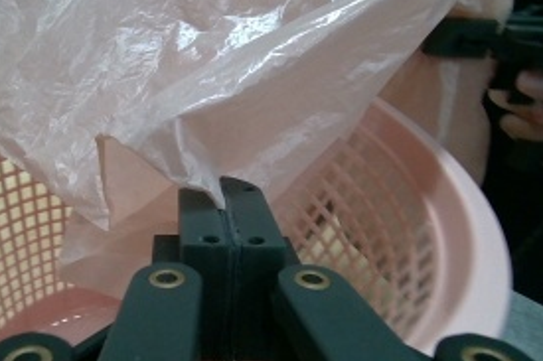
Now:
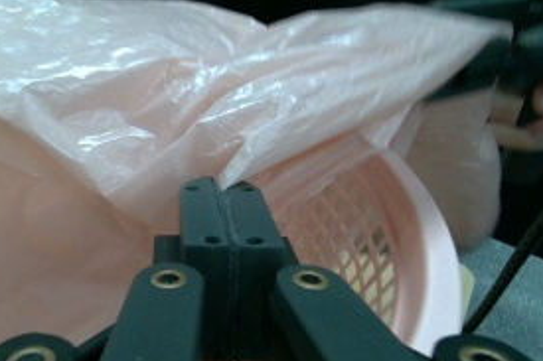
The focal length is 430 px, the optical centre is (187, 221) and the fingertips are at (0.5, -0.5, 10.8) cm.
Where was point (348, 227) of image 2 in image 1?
[365, 190]
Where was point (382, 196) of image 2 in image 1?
[401, 156]
